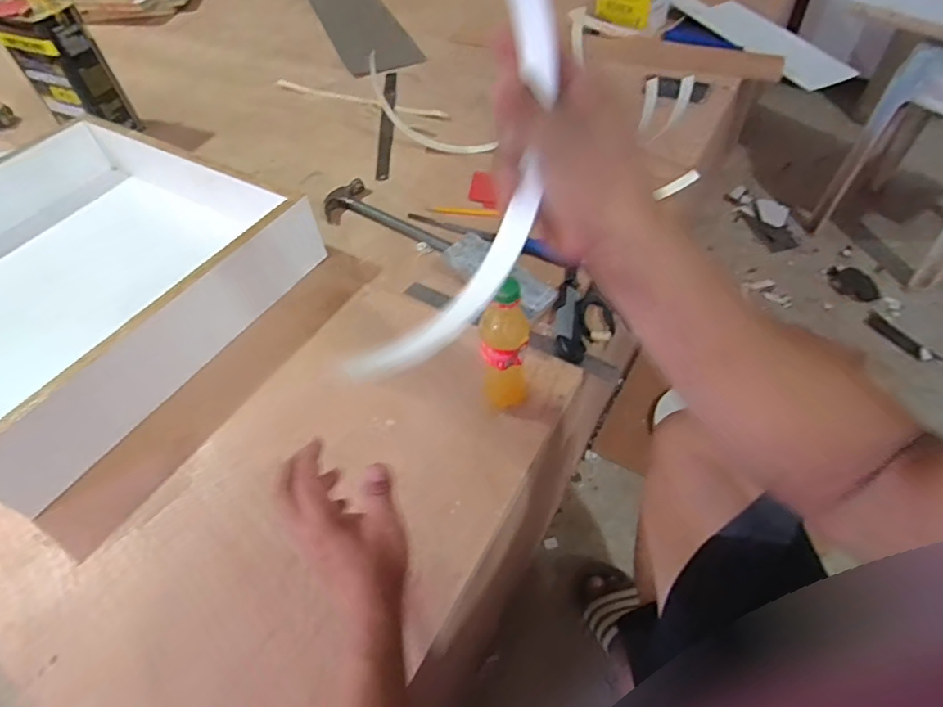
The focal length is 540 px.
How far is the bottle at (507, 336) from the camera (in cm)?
60.7
